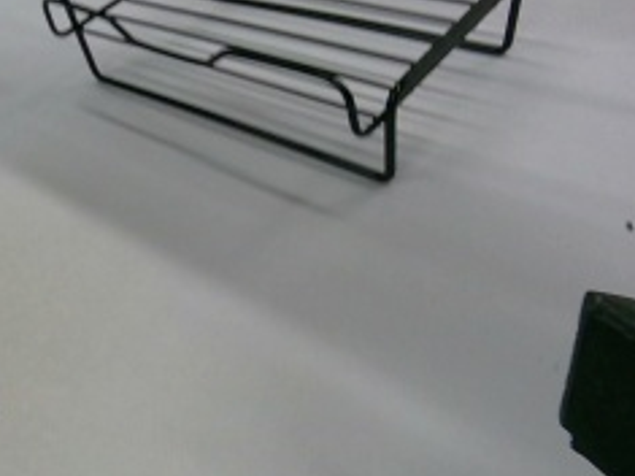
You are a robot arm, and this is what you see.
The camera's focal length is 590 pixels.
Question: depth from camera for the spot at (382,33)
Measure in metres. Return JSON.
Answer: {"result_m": 0.34}

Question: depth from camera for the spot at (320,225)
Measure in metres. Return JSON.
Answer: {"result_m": 0.24}

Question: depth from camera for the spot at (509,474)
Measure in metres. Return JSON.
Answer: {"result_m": 0.17}

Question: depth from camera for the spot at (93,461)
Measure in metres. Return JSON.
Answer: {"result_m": 0.17}

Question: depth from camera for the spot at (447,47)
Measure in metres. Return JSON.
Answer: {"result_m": 0.24}

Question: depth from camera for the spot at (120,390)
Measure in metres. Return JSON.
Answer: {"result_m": 0.19}

